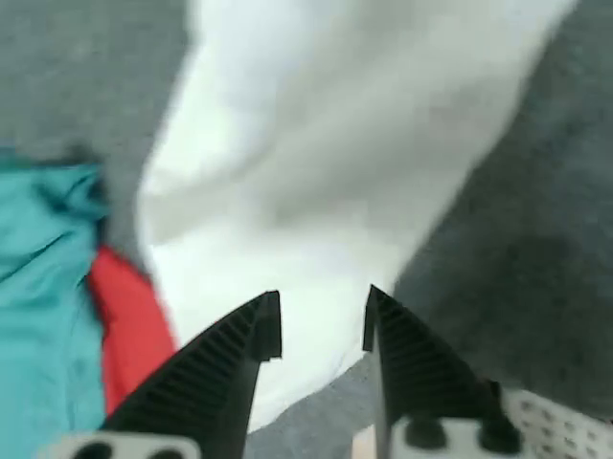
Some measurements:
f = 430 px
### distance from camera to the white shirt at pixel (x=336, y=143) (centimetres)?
The white shirt at pixel (x=336, y=143) sits about 21.1 centimetres away.

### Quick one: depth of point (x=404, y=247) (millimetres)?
The camera is 213 millimetres from point (x=404, y=247).

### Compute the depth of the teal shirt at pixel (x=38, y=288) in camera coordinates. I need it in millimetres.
Estimated at 224 millimetres.

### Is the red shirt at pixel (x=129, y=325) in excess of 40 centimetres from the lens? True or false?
False.

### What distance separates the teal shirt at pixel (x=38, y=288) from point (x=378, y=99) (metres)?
0.197 metres or so.

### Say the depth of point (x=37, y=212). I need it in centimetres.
Its depth is about 21.0 centimetres.

